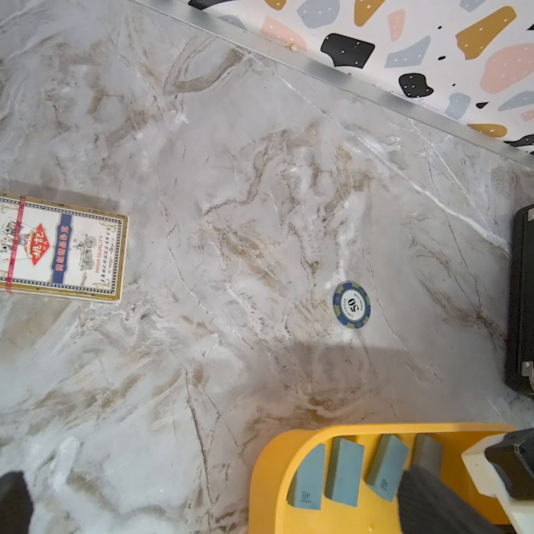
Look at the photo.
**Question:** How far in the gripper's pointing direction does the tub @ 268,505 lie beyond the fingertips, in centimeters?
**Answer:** 8.7

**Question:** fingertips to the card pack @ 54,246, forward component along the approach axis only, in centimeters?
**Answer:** 16.5

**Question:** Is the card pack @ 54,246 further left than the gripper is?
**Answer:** Yes.

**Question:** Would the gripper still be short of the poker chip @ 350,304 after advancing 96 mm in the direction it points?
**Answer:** Yes.

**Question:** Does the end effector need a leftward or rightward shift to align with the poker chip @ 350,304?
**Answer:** right

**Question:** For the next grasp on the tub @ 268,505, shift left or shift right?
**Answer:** right

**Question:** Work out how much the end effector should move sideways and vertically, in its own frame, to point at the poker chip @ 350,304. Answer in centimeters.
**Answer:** right 12.4, down 8.4

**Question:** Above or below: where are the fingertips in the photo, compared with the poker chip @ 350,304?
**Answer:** Below.

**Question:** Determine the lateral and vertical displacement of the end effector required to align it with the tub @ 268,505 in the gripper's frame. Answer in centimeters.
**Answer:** right 3.4, down 13.9

